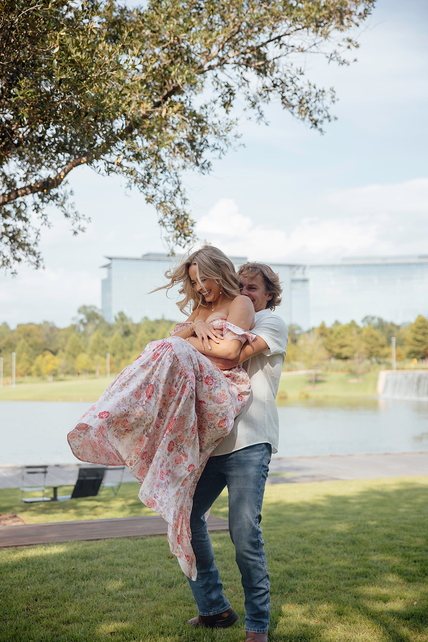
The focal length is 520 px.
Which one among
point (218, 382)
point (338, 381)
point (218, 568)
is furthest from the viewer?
point (338, 381)

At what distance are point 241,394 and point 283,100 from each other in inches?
216

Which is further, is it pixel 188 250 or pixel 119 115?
pixel 119 115

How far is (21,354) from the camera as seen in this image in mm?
61938

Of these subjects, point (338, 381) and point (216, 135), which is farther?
point (338, 381)

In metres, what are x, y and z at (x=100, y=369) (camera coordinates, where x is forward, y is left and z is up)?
(59.56, 12.89, -5.49)

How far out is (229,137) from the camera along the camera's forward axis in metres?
6.46

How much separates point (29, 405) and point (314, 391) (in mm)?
28293

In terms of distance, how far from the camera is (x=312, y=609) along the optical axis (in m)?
2.95

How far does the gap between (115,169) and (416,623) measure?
4365 millimetres

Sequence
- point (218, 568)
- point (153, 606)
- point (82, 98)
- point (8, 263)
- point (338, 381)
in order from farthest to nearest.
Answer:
point (338, 381) → point (8, 263) → point (82, 98) → point (218, 568) → point (153, 606)

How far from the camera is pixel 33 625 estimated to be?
264 cm

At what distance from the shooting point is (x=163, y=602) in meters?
3.04

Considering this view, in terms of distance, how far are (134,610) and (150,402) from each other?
4.65 feet

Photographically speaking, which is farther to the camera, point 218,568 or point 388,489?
point 388,489

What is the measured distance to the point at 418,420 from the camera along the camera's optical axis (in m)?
31.4

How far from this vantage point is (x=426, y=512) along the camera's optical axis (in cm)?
627

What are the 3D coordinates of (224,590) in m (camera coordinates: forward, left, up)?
(3.27, -0.07, -1.68)

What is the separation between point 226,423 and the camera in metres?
2.31

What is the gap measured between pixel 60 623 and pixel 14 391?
60.0 m

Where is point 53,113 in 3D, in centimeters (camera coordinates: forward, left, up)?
(469, 143, 185)

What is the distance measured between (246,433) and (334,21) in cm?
605

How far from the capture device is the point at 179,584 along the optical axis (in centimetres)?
336
